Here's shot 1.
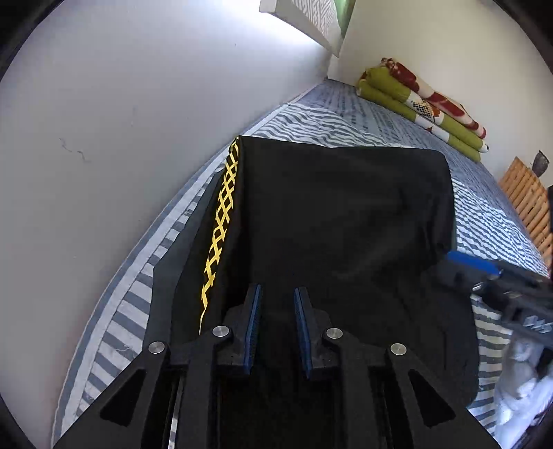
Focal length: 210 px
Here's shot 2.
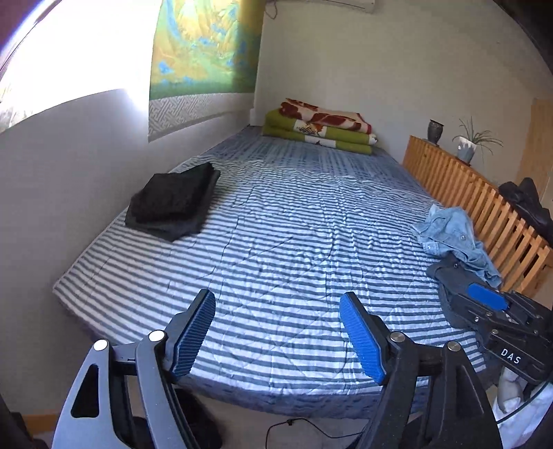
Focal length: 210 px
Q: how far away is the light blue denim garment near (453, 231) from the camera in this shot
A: 0.636 m
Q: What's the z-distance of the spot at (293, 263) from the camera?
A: 0.518 m
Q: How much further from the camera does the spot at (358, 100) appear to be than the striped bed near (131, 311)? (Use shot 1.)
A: 0.720 m
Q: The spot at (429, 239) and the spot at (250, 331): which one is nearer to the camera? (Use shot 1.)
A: the spot at (250, 331)
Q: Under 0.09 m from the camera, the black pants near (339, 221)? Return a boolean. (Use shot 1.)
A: false
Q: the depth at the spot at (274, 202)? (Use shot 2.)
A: 0.753 m
